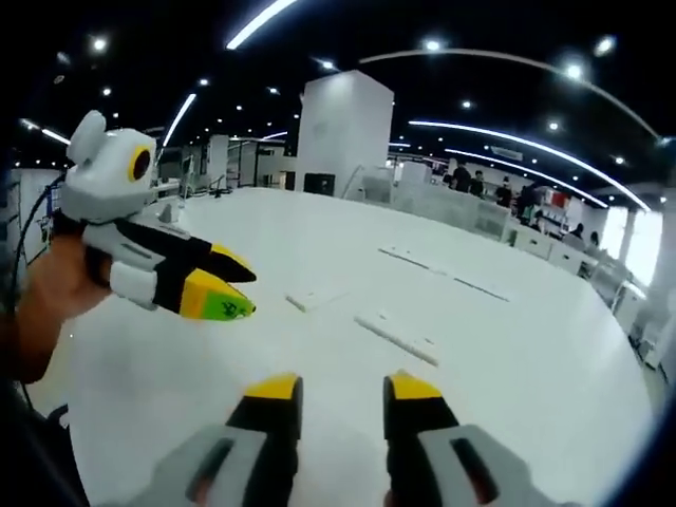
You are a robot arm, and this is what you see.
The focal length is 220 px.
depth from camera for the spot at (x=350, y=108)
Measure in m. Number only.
2.25
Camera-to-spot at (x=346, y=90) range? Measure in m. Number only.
2.17
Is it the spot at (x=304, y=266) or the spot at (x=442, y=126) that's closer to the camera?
spot at (x=304, y=266)
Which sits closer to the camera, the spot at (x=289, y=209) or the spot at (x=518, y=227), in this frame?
spot at (x=289, y=209)
